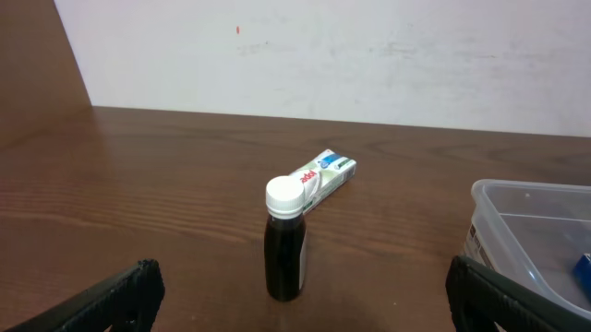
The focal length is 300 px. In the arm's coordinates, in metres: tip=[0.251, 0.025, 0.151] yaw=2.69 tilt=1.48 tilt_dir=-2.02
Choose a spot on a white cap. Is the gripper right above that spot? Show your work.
White cap: at (286, 195)
Going straight down, the gripper lands: below the image
Gap right in the image ≈ -0.005 m
Gap up in the image ≈ 0.119 m
Image right, in the arm's axes = (cos(yaw), sin(yaw)) = (cos(2.69), sin(2.69)) = (-0.900, 0.436)
Image up, in the arm's axes = (-sin(yaw), cos(yaw)) = (-0.436, -0.900)
Move = gap right × image right + gap up × image up = -0.005 × (-0.900, 0.436) + 0.119 × (-0.436, -0.900) = (-0.047, -0.109) m
Target = tip + move = (0.251, 0.025) + (-0.047, -0.109) = (0.204, -0.084) m
Length of the move = √((-0.047)² + (-0.109)²) = 0.119 m
Lined up (within 0.02 m)? 0.119 ≥ 0.02, so no
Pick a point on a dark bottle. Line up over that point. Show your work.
Dark bottle: at (286, 225)
Going straight down, the gripper lands: below the image
Gap right in the image ≈ -0.004 m
Gap up in the image ≈ 0.111 m
Image right, in the arm's axes = (cos(yaw), sin(yaw)) = (cos(2.69), sin(2.69)) = (-0.900, 0.436)
Image up, in the arm's axes = (-sin(yaw), cos(yaw)) = (-0.436, -0.900)
Move = gap right × image right + gap up × image up = -0.004 × (-0.900, 0.436) + 0.111 × (-0.436, -0.900) = (-0.045, -0.102) m
Target = tip + move = (0.251, 0.025) + (-0.045, -0.102) = (0.206, -0.077) m
Length of the move = √((-0.045)² + (-0.102)²) = 0.111 m
Lined up already (within 0.02 m)? 0.111 ≥ 0.02, so no
